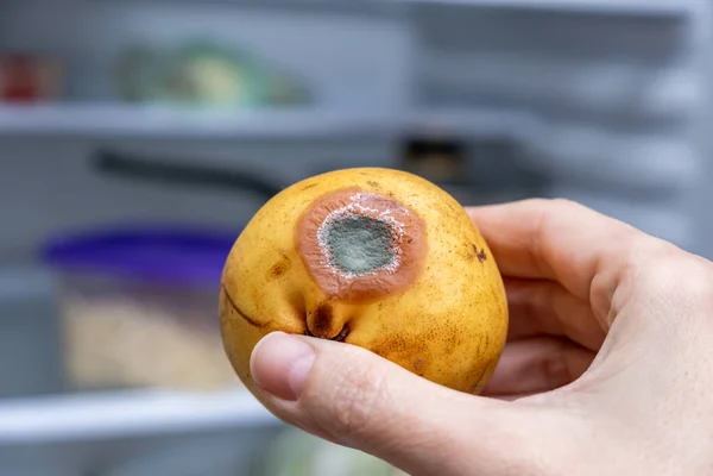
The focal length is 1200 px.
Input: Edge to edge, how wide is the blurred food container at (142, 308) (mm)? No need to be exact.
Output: 163
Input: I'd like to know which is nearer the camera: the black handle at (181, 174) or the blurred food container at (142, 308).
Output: blurred food container
